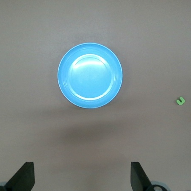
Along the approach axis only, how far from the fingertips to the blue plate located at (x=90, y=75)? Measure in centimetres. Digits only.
36
